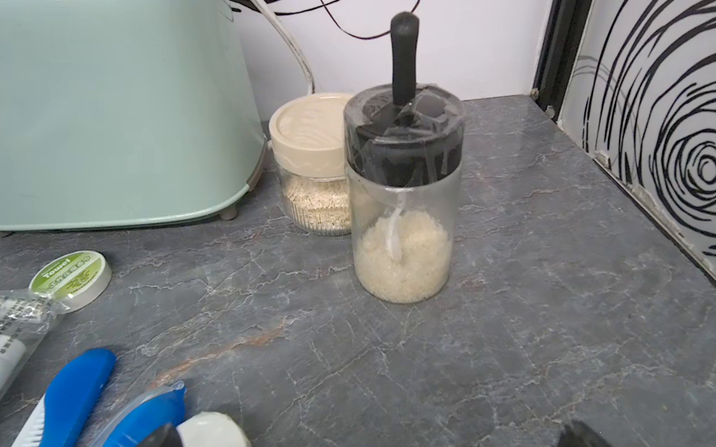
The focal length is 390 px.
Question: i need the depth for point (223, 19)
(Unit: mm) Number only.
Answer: 270

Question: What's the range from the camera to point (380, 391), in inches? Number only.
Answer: 8

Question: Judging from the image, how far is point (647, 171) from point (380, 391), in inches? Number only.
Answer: 13

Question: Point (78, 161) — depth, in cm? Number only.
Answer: 26

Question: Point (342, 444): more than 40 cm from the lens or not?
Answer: no

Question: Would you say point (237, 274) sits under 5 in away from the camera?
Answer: no

